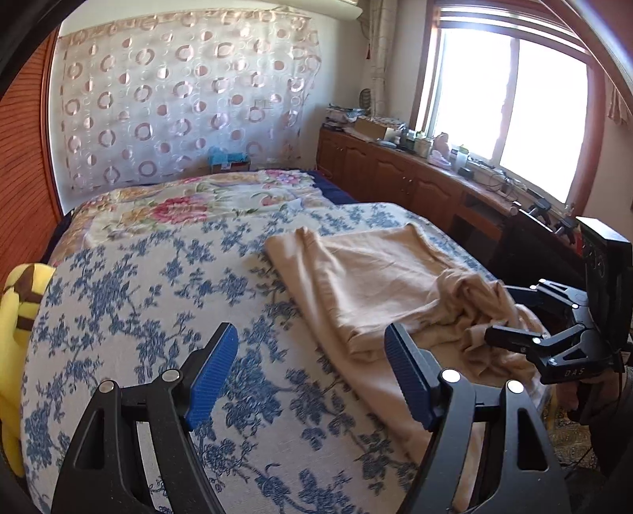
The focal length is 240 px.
Please tell me the depth of the blue-flowered bedspread at (138,300) as seen from the camera. (in centimetres) Answer in JSON.
=> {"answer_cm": 20.9}
Which sits further from the lens, the wooden cabinet at (395,174) or the floral quilt at (190,206)? Answer in JSON.
=> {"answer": "wooden cabinet"}
I need to know if the beige garment at (395,285) is closer than 50 centimetres to the camera. Answer in JSON.
=> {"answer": true}
Okay, the spot at (485,161) versus the spot at (260,239): which one's closer to the camera? Answer in JSON.
=> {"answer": "spot at (260,239)"}
